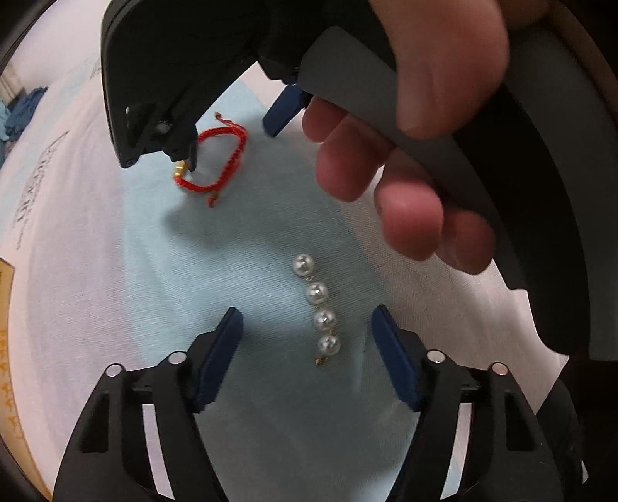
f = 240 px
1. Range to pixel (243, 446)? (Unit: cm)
9.1
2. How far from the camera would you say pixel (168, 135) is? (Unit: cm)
8.9
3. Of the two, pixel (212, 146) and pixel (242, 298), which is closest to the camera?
pixel (242, 298)
